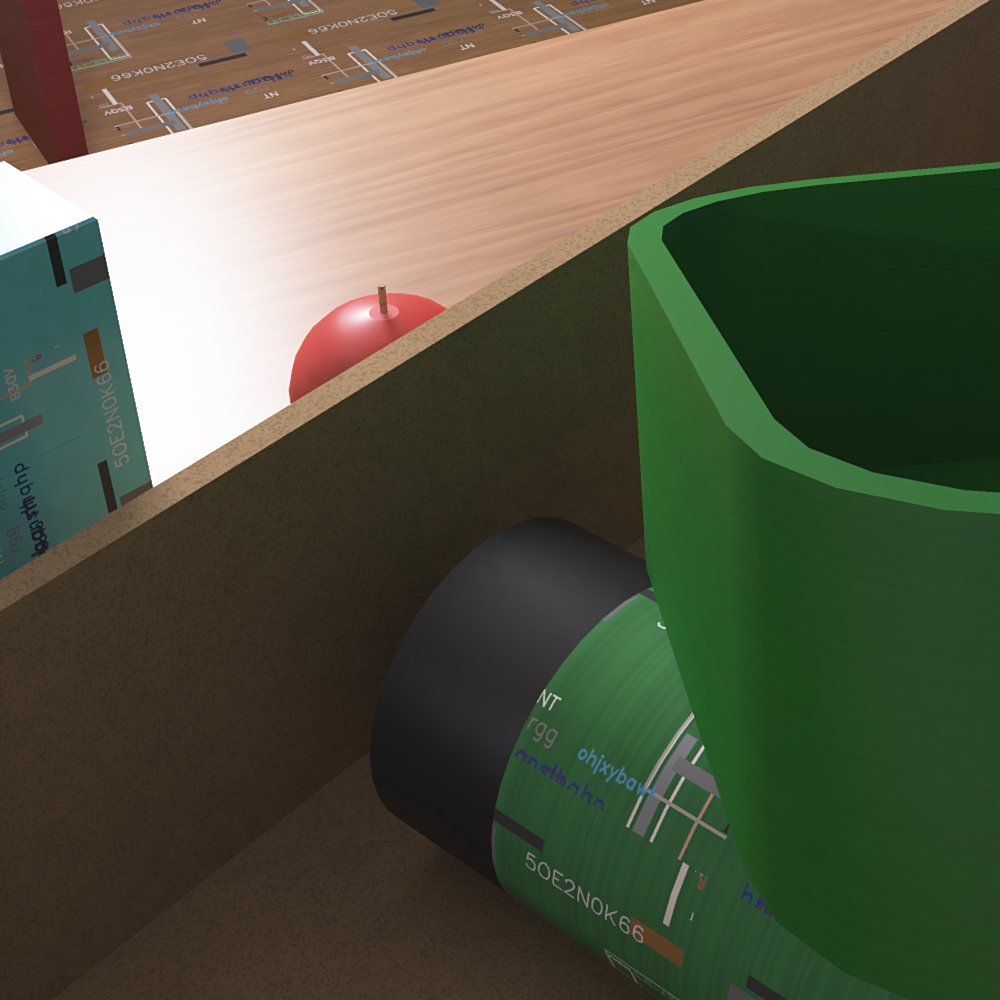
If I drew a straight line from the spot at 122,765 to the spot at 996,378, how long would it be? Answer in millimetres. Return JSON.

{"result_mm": 243}

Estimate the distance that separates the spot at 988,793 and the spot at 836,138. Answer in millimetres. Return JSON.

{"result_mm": 350}

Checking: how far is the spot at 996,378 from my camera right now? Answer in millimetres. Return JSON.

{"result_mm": 461}

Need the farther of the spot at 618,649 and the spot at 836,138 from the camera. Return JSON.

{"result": "spot at 836,138"}

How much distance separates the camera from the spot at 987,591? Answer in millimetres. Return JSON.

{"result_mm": 235}

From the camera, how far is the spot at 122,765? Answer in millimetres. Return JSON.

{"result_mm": 418}

